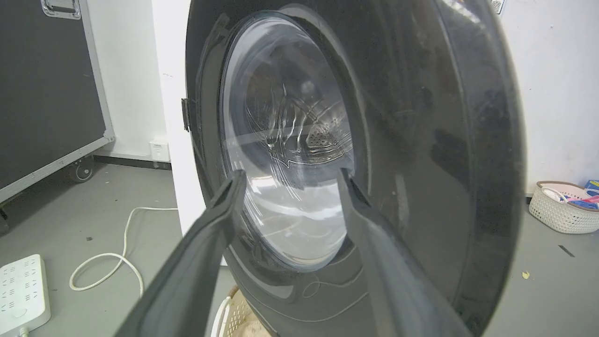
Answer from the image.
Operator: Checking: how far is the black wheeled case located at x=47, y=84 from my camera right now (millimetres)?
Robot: The depth is 755 mm.
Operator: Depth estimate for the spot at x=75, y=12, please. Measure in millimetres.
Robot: Estimated at 813 mm.
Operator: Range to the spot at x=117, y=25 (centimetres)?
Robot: The camera is 89.5 cm from the spot at x=117, y=25.
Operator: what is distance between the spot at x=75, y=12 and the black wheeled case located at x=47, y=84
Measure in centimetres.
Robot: Close to 30.4 cm.
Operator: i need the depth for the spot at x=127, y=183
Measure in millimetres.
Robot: Approximately 1040 mm.
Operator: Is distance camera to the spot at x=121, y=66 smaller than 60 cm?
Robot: no
